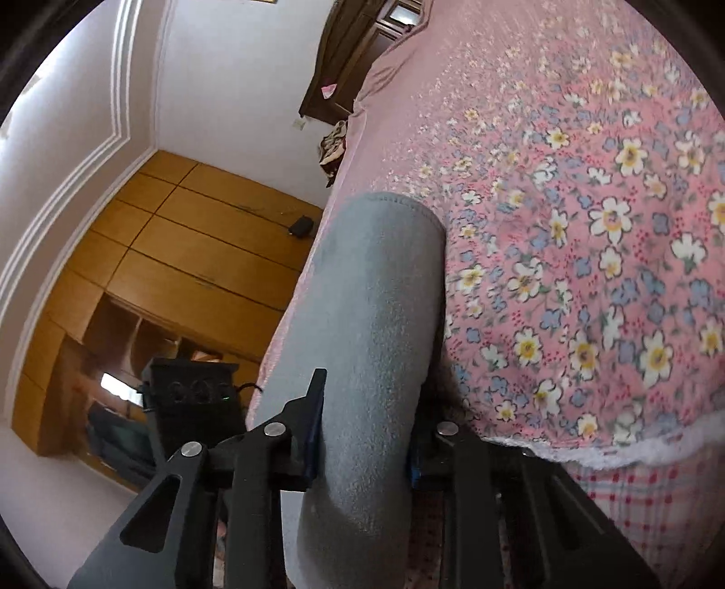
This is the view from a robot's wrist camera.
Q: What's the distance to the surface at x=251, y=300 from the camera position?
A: Approximately 221.9 cm.
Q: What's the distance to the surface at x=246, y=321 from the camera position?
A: Approximately 214.5 cm.
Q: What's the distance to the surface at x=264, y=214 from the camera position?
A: Approximately 258.2 cm.
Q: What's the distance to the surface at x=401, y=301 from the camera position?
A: Approximately 10.8 cm.
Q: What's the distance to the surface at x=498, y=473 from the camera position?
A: Approximately 6.4 cm.
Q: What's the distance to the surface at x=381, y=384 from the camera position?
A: Approximately 9.1 cm.
